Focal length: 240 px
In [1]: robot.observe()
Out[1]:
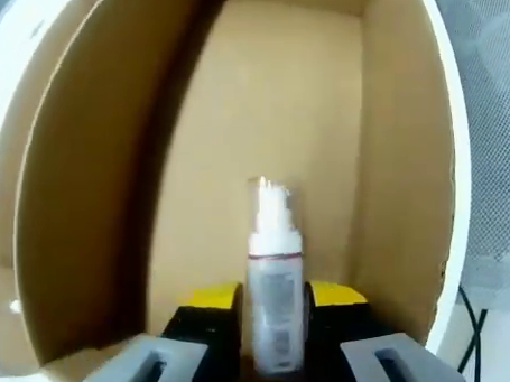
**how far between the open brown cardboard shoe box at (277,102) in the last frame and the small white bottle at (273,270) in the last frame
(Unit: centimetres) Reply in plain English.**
Estimated: 10 cm.

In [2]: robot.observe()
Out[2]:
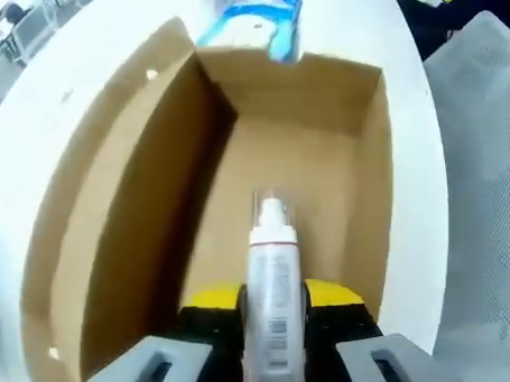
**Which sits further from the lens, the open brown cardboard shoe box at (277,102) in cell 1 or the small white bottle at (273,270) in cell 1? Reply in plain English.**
My answer is the open brown cardboard shoe box.

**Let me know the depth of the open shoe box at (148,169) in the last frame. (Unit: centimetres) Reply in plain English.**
Depth: 15 cm.

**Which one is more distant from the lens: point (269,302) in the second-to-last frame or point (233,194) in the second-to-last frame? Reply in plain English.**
Point (233,194) in the second-to-last frame is further away.

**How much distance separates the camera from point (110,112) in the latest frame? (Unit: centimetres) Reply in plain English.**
That's 25 cm.

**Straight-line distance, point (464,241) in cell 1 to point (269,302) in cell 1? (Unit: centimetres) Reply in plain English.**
~16 cm

